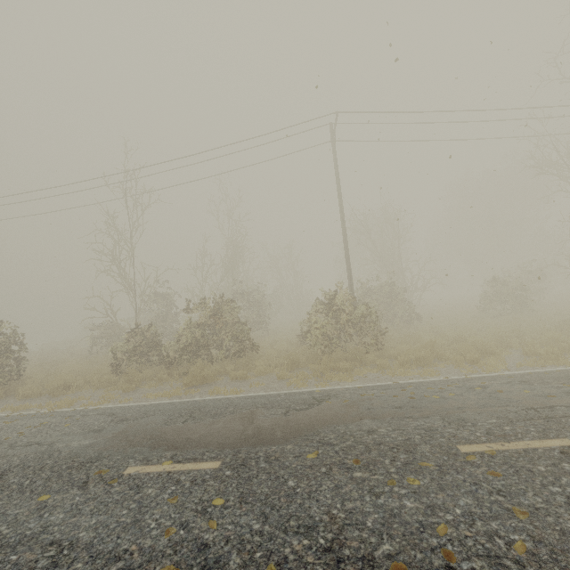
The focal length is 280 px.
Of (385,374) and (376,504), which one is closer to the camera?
(376,504)

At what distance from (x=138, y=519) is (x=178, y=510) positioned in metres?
0.45

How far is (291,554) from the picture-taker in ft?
8.80

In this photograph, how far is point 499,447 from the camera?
3.97 m

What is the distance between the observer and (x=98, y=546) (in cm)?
302

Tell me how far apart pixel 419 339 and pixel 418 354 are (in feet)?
9.14

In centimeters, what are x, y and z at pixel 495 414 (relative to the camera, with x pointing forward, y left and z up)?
(498, -368, -226)

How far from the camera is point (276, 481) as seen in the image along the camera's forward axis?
148 inches

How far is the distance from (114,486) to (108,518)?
693 millimetres

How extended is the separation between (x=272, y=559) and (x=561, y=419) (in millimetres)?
4929

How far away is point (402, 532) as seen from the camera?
2.79 m

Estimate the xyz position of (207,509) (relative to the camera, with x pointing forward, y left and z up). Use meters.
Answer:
(3.38, 0.91, -2.67)

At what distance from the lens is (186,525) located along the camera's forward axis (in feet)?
10.4

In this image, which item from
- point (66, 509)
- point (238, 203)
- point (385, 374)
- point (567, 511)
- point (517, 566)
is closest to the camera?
point (517, 566)

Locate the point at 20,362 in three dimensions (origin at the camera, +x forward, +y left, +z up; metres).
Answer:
(13.34, 12.41, -3.61)

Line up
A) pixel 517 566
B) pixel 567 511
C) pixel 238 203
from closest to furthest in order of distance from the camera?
pixel 517 566 → pixel 567 511 → pixel 238 203

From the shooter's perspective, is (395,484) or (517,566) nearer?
(517,566)

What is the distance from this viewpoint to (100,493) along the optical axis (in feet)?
12.8

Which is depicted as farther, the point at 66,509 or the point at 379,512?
the point at 66,509

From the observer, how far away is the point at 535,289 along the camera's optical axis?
21.6 m

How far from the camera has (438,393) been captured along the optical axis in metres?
6.36
